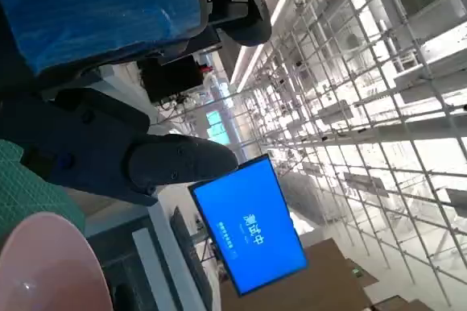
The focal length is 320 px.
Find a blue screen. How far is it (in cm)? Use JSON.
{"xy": [249, 223], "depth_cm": 134.6}
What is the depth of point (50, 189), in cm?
51.1
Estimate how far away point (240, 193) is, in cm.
133.2
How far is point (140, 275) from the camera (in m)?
1.097
